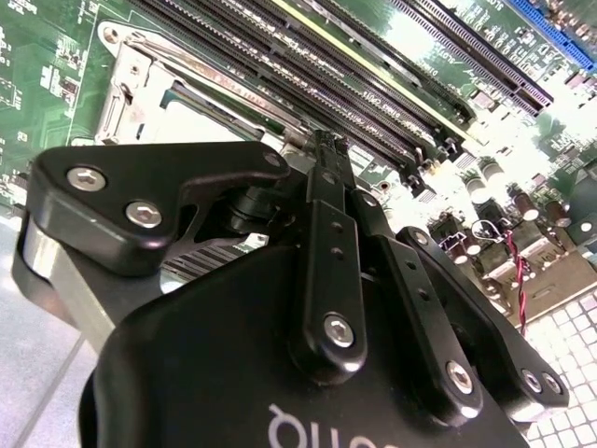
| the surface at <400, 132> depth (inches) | 5.9 |
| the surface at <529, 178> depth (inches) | 6.5 |
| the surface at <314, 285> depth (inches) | 3.0 |
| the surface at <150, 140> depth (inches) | 6.3 |
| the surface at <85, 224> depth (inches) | 2.7 |
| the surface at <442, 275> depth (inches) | 4.4 |
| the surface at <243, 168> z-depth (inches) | 4.1 |
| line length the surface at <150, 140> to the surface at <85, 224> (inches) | 3.9 |
